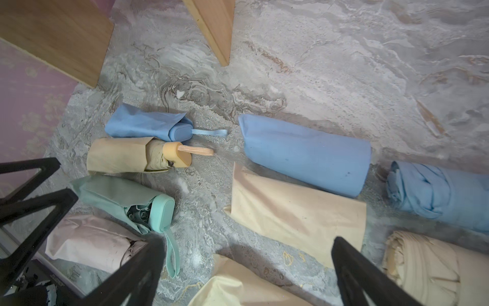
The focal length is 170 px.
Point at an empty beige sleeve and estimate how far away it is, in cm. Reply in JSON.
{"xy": [298, 212], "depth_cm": 20.7}
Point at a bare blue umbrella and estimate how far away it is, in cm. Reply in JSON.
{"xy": [436, 193], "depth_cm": 16.4}
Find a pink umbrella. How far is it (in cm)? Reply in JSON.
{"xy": [87, 241], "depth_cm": 27.4}
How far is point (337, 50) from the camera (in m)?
0.28
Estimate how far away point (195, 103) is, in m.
0.34
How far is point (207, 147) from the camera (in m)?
0.31
